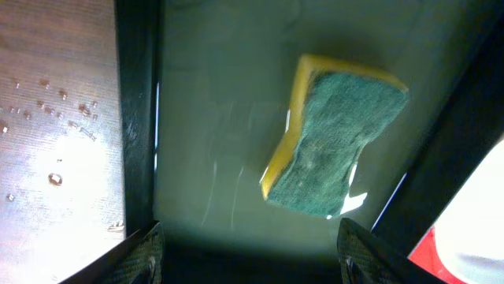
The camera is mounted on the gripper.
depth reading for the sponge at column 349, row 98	132 mm
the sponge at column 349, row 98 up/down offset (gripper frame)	Up by 35 mm
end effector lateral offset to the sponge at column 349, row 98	Right by 51 mm
